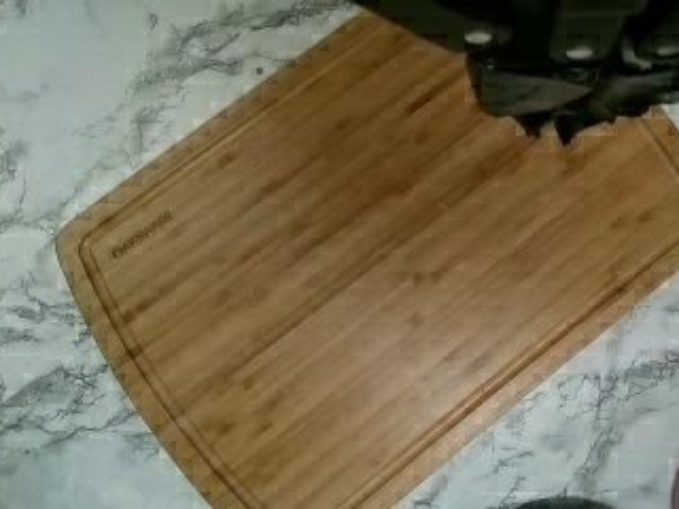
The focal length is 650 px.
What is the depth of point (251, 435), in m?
0.44
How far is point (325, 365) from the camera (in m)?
0.45
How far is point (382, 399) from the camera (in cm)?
44.8
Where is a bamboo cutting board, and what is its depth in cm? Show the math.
Location: (376, 276)
Edge pixels: (149, 423), (537, 140)
Size in the image = √((537 − 149)² + (423 − 140)²) = 480 px
True size ≈ 33.4 cm
Depth = focal length × true size / size in the image = 650 × 33.4 / 480 = 45.2 cm
